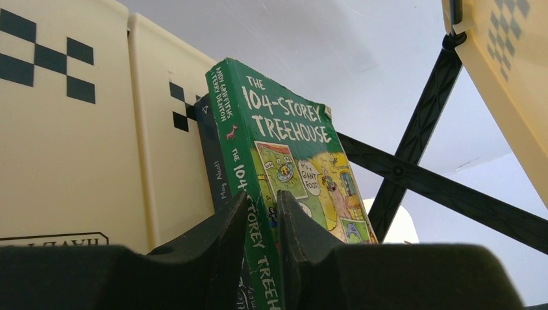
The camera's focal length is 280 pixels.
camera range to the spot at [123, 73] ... 16.9cm
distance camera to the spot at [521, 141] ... 24.4cm
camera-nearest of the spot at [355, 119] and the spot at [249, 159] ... The spot at [249, 159]
